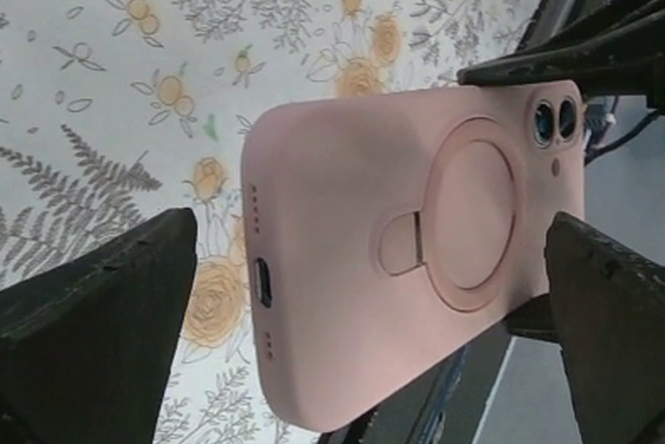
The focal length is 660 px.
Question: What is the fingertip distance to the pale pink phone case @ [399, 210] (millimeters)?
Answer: 15 mm.

